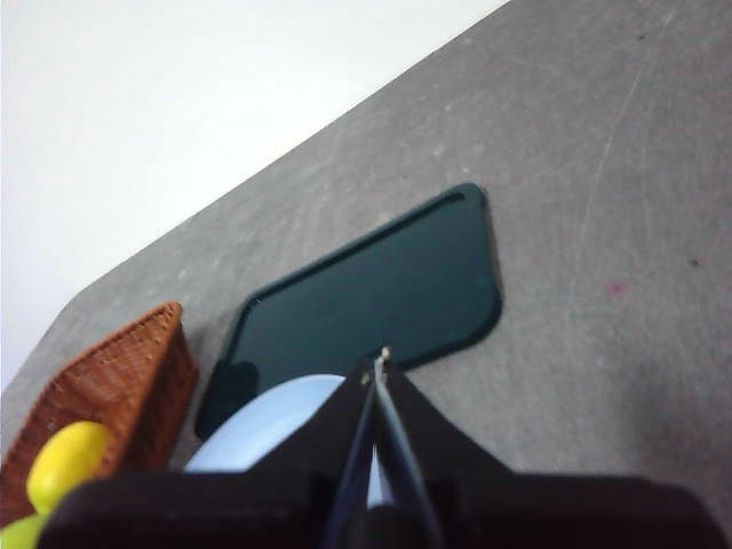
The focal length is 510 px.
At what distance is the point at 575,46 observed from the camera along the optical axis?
473mm

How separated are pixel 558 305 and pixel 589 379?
0.051 m

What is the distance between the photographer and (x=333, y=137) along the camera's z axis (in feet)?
2.351

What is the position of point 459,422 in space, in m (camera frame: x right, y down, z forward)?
(0.045, 0.080, 0.276)

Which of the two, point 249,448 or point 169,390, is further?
point 169,390

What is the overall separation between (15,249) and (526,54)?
3.063 feet

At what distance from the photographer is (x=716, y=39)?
0.356 meters

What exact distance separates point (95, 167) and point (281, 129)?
0.319 metres

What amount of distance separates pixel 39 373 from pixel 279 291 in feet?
1.798

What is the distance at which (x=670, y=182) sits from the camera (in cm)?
29.7

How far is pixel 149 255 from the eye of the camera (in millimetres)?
881

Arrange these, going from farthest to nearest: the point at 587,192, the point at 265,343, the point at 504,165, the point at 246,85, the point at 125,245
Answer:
the point at 125,245 → the point at 246,85 → the point at 265,343 → the point at 504,165 → the point at 587,192

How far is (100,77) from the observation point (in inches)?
29.36

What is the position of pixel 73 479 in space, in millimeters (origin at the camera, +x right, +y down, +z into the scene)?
(-223, 154, 383)

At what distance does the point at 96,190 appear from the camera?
2.838 ft

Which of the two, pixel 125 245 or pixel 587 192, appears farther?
pixel 125 245

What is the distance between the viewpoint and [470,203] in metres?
0.391

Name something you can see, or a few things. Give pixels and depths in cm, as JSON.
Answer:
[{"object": "plate", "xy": [268, 428], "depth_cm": 34.2}, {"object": "black tray", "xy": [378, 286], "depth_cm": 39.6}]
